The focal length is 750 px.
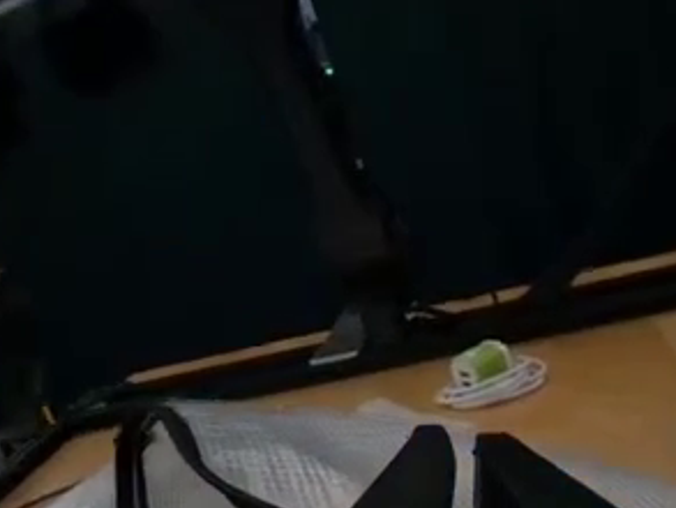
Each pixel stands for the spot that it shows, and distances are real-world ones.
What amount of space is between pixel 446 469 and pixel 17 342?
192 mm

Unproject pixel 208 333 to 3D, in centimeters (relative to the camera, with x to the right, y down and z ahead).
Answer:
(-26.0, 16.2, 151.6)

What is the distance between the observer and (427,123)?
0.900 metres

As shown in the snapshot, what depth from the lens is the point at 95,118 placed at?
148.6 cm

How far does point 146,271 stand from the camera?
1.530 metres

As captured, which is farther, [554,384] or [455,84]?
[455,84]

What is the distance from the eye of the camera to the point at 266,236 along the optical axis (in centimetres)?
143.9

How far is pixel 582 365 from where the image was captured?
59.5 cm

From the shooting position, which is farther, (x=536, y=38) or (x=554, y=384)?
(x=536, y=38)

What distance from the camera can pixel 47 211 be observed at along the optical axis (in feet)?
5.145

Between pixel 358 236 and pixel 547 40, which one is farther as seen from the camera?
pixel 547 40

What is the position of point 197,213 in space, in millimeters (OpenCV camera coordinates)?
(-270, -75, 1474)

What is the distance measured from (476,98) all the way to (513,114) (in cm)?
4.7

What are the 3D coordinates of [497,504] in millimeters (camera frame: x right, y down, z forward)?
(17, 27, 79)

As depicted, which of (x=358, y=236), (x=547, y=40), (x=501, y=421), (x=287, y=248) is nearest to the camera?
(x=501, y=421)

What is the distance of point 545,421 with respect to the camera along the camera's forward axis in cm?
52.0

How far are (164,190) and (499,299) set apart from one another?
0.879 m

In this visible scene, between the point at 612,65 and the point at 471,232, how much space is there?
24.0 cm

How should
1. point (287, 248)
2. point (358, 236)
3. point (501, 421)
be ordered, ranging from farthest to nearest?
1. point (287, 248)
2. point (358, 236)
3. point (501, 421)

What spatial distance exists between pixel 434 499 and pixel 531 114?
829 millimetres

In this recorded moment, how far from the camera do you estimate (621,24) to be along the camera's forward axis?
31.71 inches

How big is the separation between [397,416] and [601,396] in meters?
0.159

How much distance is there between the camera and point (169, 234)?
1.501m
